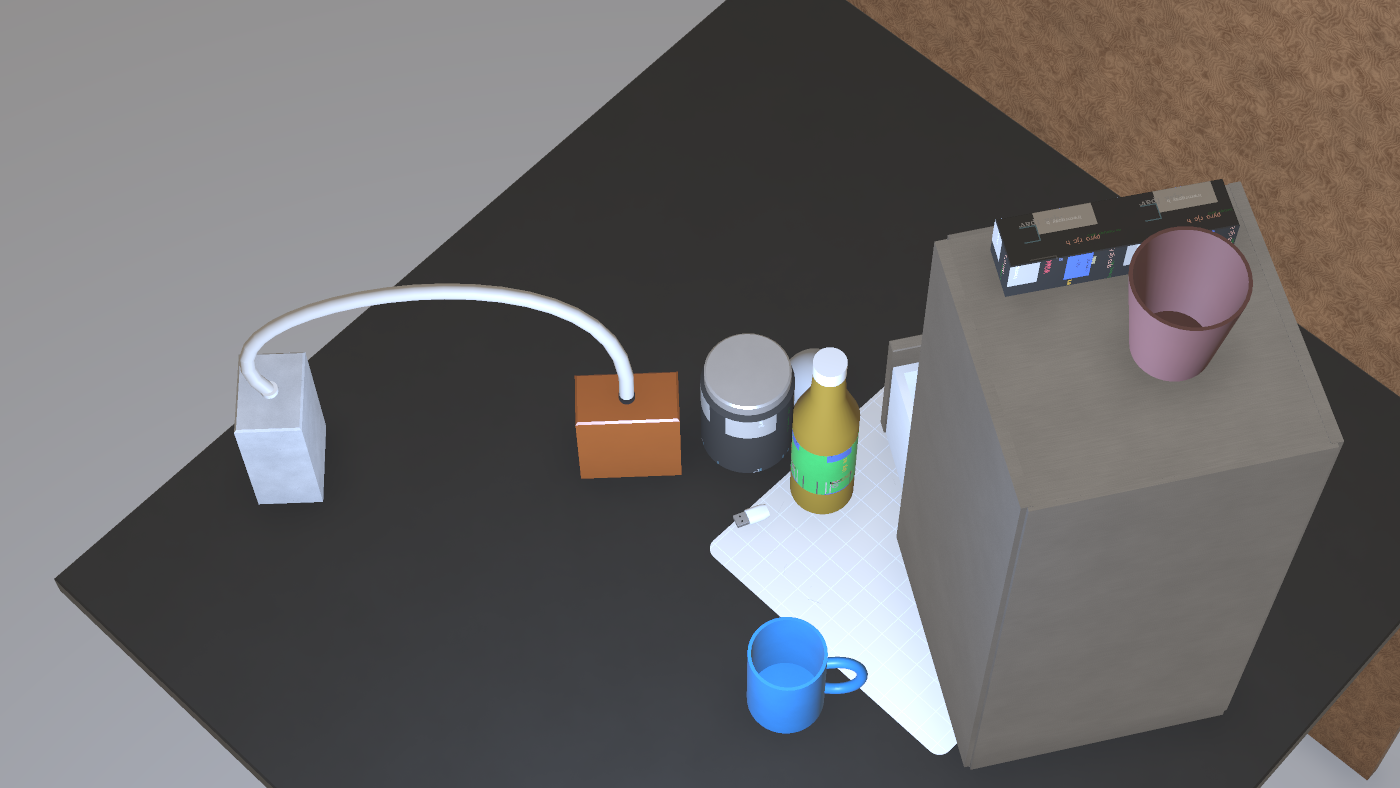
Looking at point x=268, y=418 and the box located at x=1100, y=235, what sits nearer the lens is the box located at x=1100, y=235.
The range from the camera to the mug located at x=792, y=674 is 2.32 meters.
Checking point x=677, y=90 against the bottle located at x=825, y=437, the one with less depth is the bottle located at x=825, y=437.
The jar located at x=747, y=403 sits 2.32 meters from the camera.
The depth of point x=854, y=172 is 2.60 meters.
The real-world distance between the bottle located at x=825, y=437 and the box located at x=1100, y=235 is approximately 0.45 meters.
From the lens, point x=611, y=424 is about 2.33 meters away.
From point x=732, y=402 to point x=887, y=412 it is 0.17 meters.
